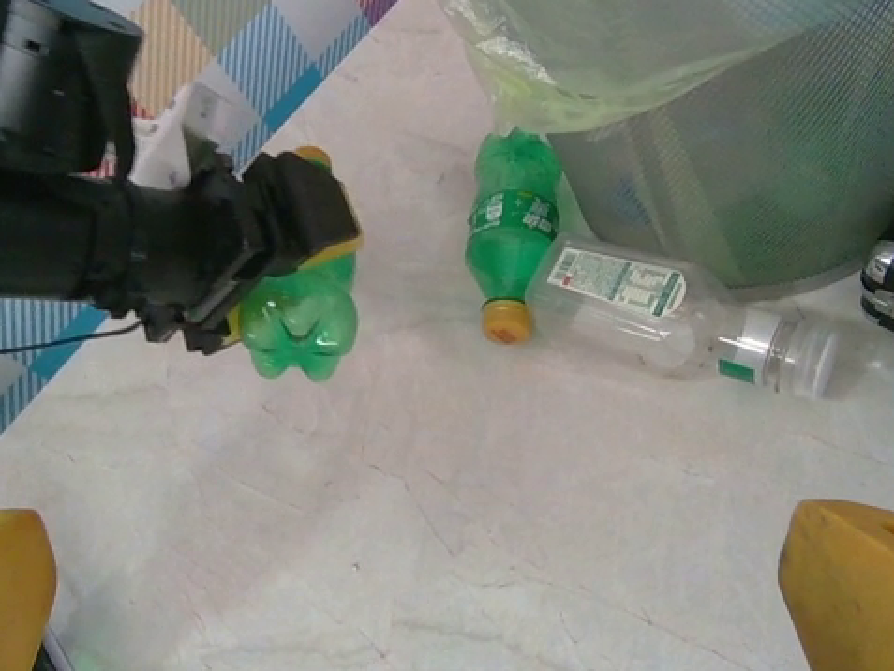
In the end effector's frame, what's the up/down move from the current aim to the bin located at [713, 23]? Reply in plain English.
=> Offset is 0.035 metres up.
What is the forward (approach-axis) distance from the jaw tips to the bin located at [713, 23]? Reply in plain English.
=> 0.209 metres more.
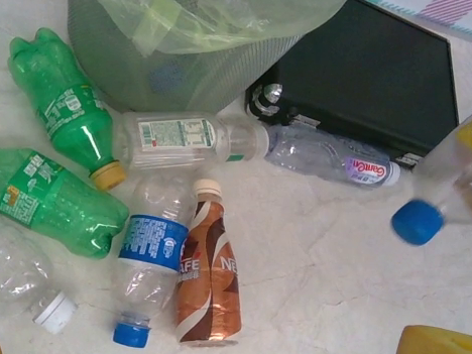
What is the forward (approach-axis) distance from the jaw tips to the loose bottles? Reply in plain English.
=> 0.224 metres more.
